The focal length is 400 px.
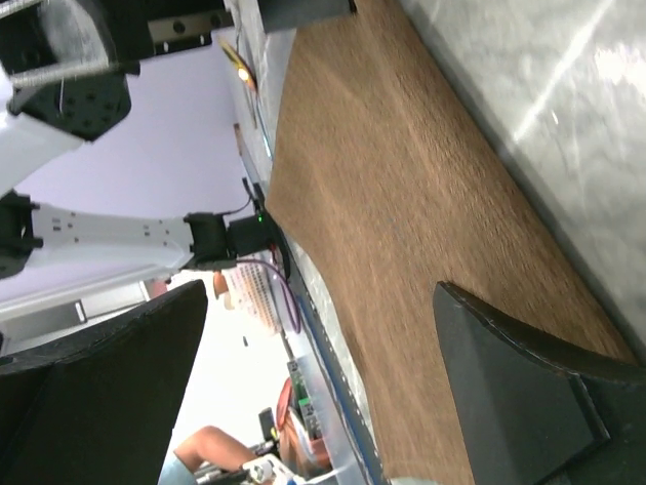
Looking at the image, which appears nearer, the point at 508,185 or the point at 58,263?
the point at 508,185

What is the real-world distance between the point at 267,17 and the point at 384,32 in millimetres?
96

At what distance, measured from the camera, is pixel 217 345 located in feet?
9.23

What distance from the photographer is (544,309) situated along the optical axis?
9.9 cm

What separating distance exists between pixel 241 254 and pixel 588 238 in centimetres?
58.3

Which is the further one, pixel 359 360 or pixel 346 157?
pixel 359 360

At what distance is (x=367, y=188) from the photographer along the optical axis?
0.635 ft

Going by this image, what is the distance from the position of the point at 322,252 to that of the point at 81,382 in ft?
0.77

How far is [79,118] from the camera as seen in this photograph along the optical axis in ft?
0.96

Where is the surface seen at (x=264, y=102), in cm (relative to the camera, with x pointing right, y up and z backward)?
(-6.3, 15.0, -43.2)

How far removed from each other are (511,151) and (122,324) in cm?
10.6

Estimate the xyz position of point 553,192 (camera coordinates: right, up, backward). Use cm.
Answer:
(5.3, 1.1, -9.0)

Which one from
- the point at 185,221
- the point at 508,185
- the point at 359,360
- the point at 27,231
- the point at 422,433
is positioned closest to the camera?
the point at 508,185

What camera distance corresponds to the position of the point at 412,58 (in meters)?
0.12

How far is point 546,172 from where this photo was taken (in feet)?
0.30

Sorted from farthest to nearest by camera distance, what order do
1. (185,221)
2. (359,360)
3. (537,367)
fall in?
(185,221) > (359,360) > (537,367)

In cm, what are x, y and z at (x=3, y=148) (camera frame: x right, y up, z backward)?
(-23.8, 7.0, -30.4)

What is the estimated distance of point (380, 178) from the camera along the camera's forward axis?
176 mm

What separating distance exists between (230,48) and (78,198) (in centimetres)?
56.2

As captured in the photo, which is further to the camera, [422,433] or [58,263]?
[58,263]

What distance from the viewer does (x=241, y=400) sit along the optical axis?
2.73 m

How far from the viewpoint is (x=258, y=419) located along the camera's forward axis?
2.69m

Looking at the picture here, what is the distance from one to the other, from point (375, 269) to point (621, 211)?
0.473 ft
